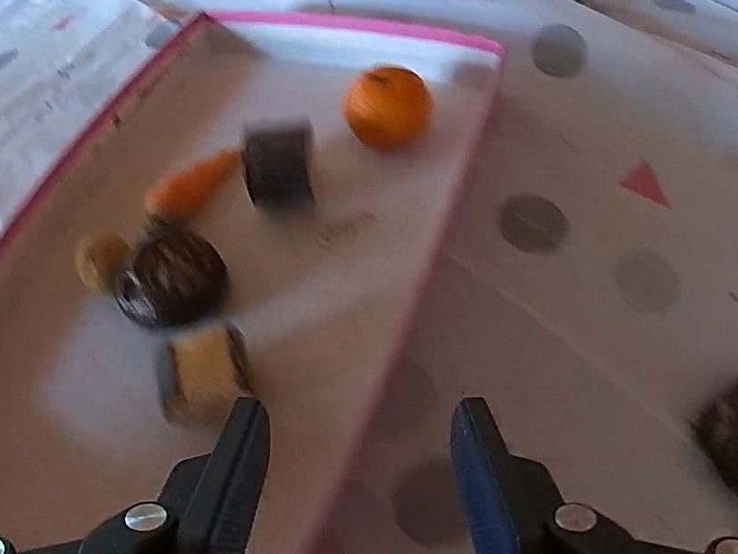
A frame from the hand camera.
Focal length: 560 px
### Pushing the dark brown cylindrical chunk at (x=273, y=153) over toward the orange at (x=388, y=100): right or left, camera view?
right

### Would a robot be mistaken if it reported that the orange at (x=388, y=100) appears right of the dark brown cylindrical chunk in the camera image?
no

